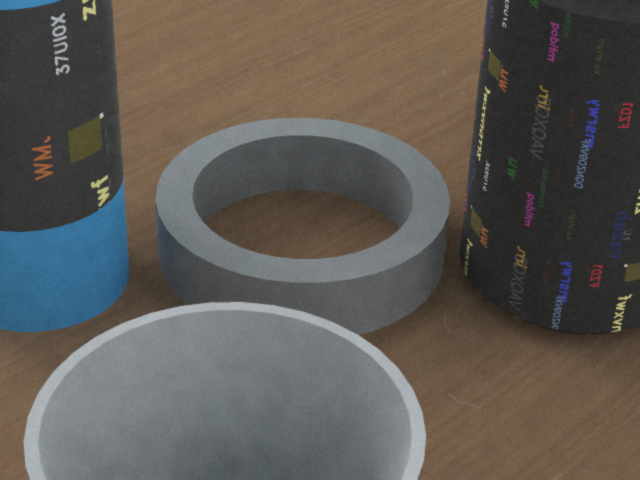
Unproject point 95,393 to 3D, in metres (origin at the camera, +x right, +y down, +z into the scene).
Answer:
(-0.052, 0.035, 0.317)

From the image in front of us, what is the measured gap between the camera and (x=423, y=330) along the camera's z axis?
454 mm

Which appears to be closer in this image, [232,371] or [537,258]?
[232,371]

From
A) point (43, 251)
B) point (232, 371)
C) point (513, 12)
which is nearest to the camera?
point (232, 371)

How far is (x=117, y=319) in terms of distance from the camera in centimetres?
45.4

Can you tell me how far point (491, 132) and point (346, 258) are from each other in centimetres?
6.2

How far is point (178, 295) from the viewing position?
46.4 centimetres

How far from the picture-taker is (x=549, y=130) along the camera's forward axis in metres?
0.409

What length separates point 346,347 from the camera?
0.320 meters

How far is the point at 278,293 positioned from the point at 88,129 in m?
0.079

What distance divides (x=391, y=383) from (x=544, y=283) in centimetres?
14.3

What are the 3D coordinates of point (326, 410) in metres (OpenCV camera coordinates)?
(0.002, 0.041, 0.331)

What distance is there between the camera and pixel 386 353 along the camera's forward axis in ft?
1.458

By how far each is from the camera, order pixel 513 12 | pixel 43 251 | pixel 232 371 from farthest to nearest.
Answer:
pixel 43 251
pixel 513 12
pixel 232 371

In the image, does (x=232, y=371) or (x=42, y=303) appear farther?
(x=42, y=303)

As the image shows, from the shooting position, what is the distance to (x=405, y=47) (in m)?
0.614

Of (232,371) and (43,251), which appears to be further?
(43,251)

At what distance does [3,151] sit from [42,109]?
0.018 metres

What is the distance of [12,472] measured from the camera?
15.63 inches

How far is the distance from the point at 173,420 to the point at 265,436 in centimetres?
2.3

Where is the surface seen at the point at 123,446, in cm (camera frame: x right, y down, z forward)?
(-4.7, 4.9, 33.0)

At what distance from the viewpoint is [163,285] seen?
47.0 cm
